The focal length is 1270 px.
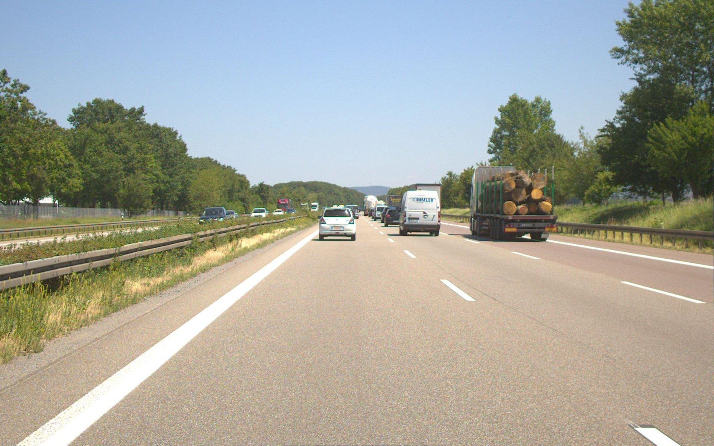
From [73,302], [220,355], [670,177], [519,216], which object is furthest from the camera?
[670,177]

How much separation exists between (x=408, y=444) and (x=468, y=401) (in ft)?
6.75

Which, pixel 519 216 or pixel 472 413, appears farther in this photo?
pixel 519 216

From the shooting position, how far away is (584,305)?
2035cm

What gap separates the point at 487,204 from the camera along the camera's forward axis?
235ft

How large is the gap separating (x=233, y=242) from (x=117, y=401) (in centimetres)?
3310

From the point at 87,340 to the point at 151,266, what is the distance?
37.2 feet

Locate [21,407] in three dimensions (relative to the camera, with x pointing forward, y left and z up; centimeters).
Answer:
(974, 255, -144)

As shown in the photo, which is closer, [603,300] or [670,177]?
[603,300]

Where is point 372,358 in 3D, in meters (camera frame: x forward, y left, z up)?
(12.91, -0.18, -1.41)

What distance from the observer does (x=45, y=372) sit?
12016 millimetres

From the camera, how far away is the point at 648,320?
17.7 metres

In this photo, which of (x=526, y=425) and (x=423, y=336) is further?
(x=423, y=336)

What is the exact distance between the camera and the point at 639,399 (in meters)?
10.3

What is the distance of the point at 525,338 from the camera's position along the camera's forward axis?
49.2 feet

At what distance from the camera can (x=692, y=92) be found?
7532cm

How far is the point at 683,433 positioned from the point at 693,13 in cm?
7111

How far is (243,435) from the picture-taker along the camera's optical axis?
333 inches

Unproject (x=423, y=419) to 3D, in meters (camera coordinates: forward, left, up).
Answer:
(9.17, -0.50, -1.44)

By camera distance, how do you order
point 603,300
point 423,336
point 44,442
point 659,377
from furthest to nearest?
1. point 603,300
2. point 423,336
3. point 659,377
4. point 44,442

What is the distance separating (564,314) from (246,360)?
7096mm

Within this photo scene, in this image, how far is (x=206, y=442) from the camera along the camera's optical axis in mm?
8192

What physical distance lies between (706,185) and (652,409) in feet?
221
